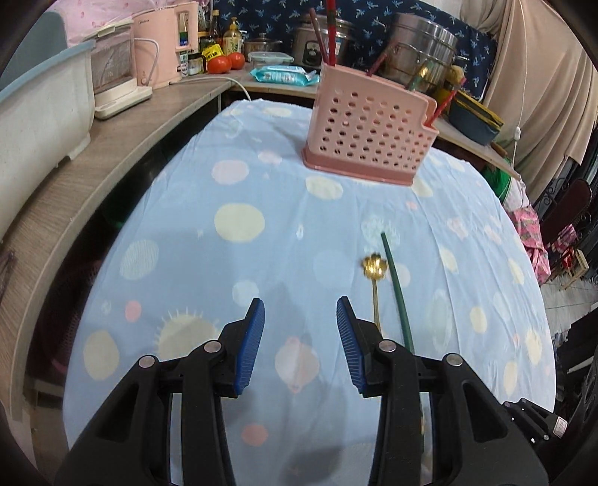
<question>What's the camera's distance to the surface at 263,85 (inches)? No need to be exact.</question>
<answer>Maybe 21 inches.</answer>
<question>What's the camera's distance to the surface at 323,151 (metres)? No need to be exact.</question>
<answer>It's roughly 0.29 metres from the lens.</answer>
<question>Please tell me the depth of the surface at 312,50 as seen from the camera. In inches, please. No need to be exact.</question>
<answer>Around 24 inches.</answer>
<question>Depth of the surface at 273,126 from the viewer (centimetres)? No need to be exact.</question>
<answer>Maybe 37 centimetres.</answer>
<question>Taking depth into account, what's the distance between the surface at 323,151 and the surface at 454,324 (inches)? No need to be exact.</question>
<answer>That's roughly 11 inches.</answer>
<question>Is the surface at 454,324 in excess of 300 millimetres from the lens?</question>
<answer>no</answer>
